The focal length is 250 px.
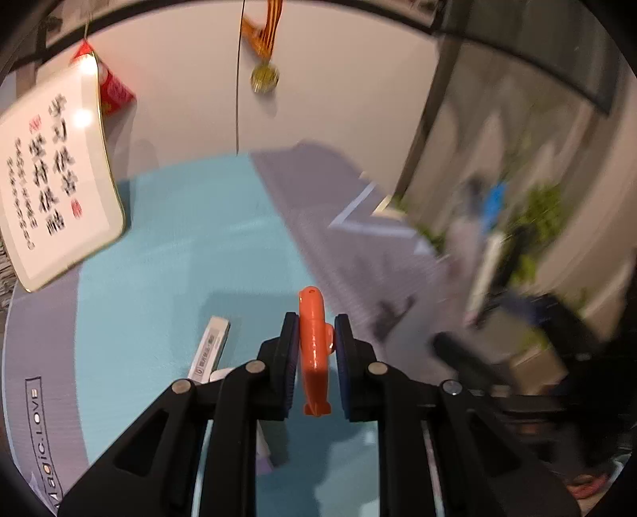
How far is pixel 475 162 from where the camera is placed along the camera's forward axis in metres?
0.552

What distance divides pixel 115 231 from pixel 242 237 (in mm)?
159

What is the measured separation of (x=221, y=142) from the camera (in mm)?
492

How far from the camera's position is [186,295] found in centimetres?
19.0

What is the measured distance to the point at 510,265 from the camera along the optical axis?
0.392ft

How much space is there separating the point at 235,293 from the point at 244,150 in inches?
18.11

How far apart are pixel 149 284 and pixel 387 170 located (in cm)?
75.2

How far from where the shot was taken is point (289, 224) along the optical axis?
26.5cm

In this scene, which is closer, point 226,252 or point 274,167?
point 226,252

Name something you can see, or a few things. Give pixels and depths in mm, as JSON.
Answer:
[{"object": "worktop", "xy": [167, 255], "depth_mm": 213}, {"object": "orange utility knife", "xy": [315, 342], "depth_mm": 111}]

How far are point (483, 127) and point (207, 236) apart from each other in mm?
705

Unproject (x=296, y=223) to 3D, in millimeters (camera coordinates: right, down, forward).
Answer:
(-26, -40, 267)

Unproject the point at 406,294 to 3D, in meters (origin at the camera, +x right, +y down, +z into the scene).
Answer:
(0.085, 0.034, 0.227)

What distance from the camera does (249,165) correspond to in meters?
0.341

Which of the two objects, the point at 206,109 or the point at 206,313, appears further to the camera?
the point at 206,109

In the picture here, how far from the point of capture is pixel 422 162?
0.765 meters

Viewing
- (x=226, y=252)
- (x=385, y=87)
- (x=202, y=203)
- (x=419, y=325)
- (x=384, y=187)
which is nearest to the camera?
(x=419, y=325)

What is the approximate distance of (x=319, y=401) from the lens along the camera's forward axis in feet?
0.333
